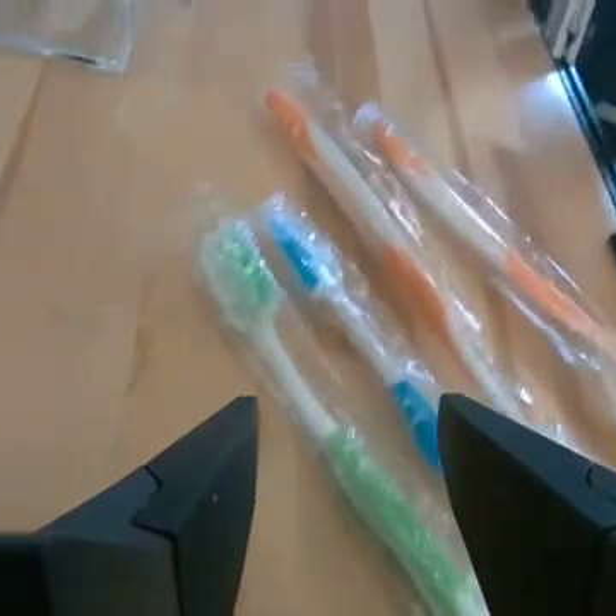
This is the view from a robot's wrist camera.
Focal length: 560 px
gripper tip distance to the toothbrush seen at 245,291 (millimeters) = 71
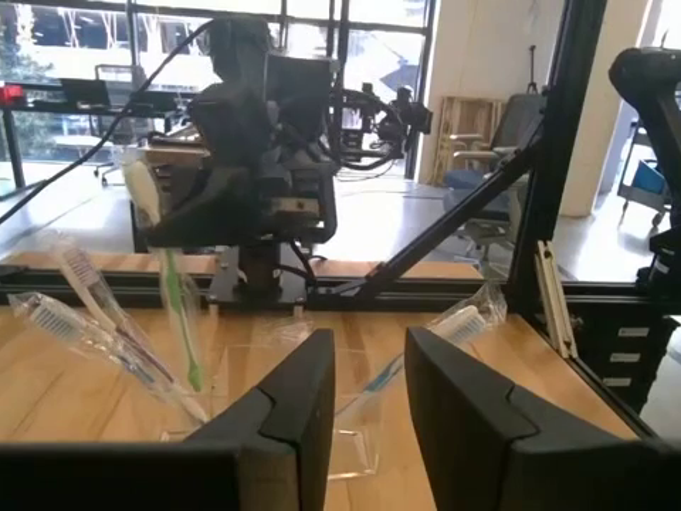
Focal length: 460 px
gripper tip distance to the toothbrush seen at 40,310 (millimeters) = 228
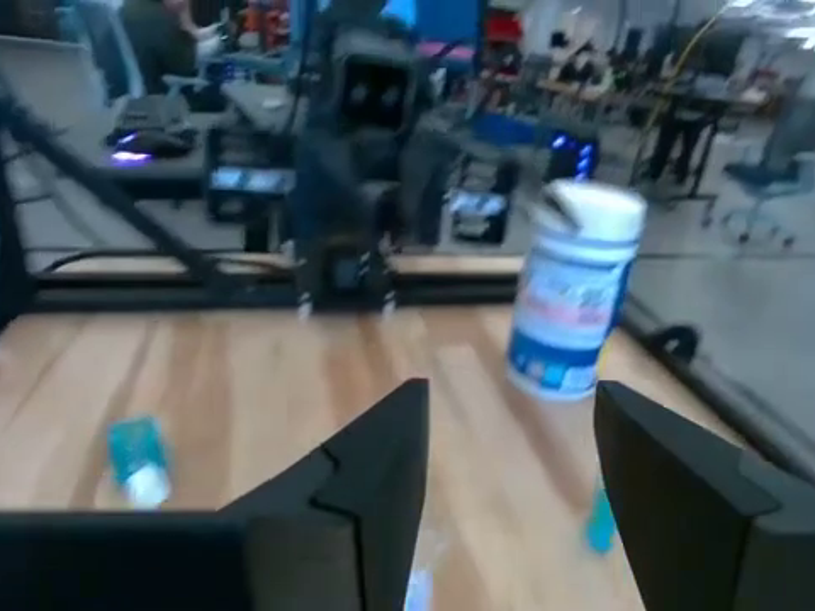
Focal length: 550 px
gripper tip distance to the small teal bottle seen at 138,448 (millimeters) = 421
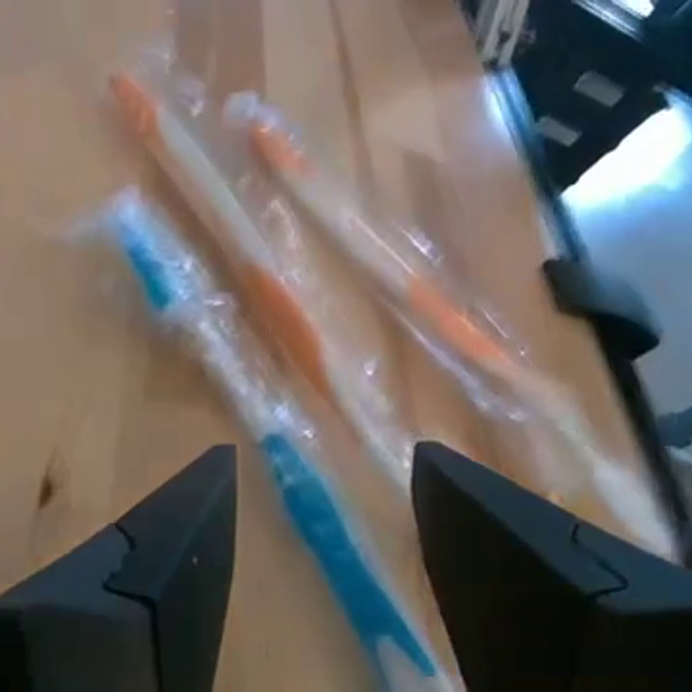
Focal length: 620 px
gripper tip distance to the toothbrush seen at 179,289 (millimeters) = 72
